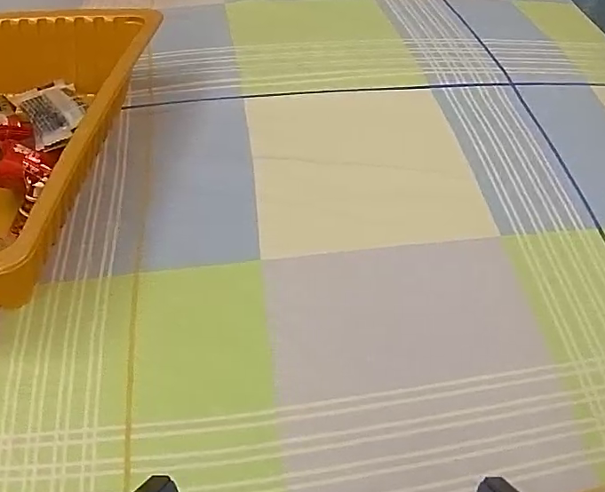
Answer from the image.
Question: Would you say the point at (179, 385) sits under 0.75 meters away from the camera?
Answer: yes

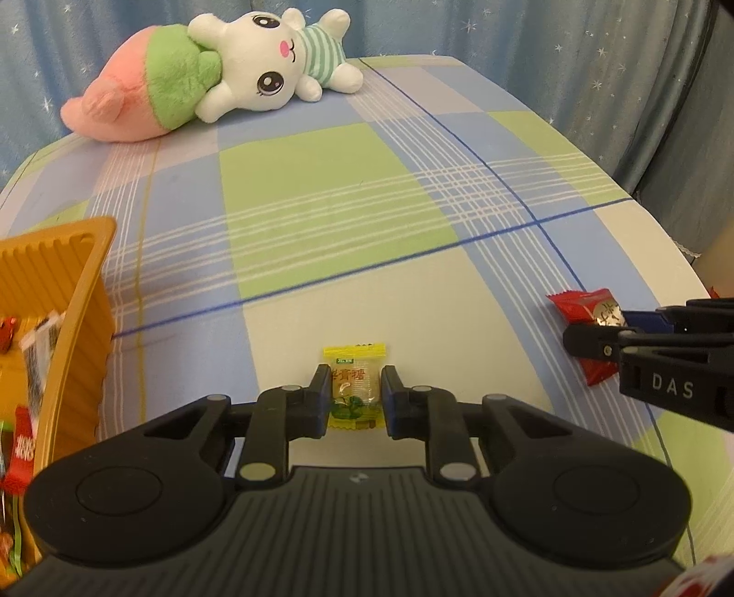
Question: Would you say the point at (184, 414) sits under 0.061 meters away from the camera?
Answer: no

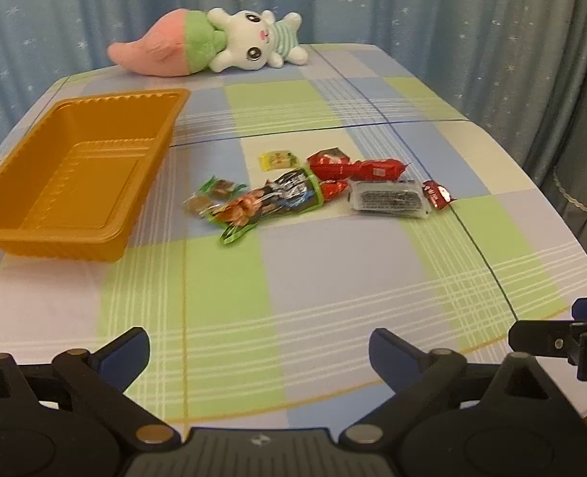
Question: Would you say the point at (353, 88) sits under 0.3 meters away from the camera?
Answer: no

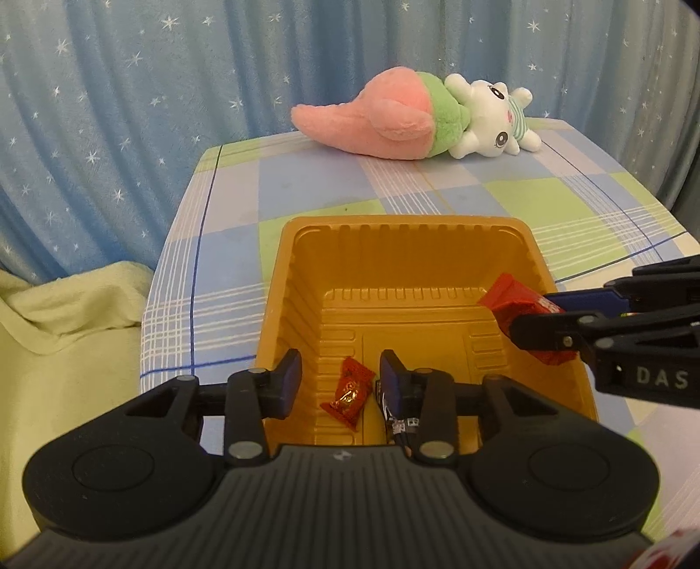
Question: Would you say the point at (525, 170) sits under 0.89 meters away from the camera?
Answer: yes

